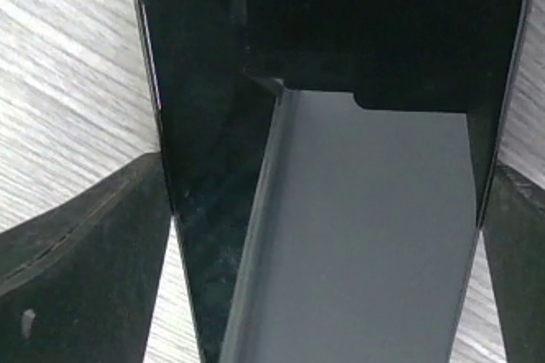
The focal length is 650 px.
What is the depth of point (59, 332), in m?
0.094
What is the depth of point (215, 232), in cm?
15.5
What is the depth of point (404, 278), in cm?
16.3
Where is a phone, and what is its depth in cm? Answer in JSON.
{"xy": [332, 53], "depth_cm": 12.6}
